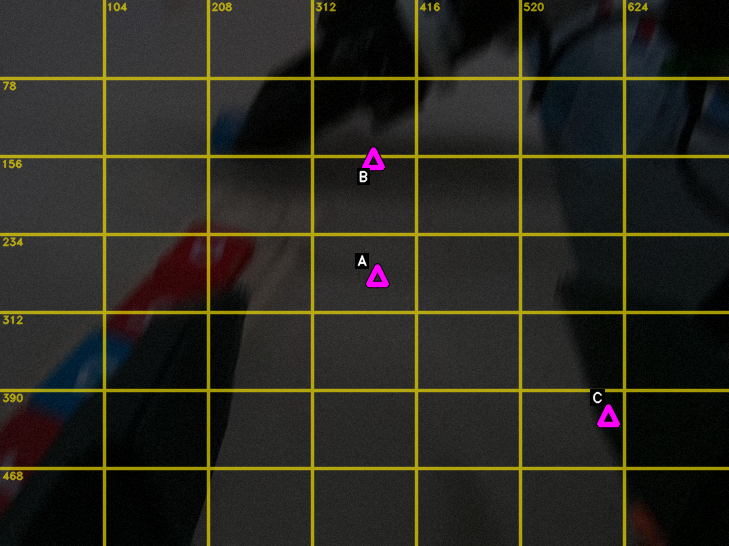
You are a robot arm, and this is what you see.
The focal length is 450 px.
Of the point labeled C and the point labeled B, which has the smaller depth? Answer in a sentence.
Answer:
Between the point labeled C and the point labeled B, the one more in the foreground is the point labeled C.
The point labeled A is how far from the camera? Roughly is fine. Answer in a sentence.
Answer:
The point labeled A lies at roughly 20 cm from the camera.
